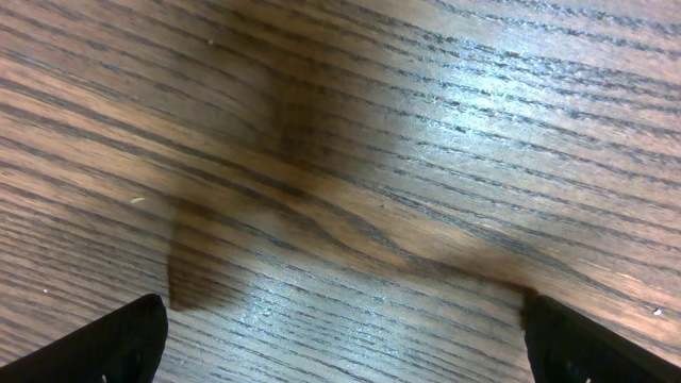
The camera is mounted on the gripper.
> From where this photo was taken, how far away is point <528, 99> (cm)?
About 8.4 cm.
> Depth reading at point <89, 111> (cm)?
About 9.0 cm.
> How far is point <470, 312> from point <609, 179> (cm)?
About 5.1 cm.
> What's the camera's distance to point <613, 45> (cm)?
About 8.0 cm.
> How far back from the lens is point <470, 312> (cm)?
About 9.9 cm.
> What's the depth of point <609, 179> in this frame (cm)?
About 8.8 cm.
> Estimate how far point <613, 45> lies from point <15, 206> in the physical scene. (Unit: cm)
About 16.3 cm.
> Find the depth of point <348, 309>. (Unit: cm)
About 10.1 cm.
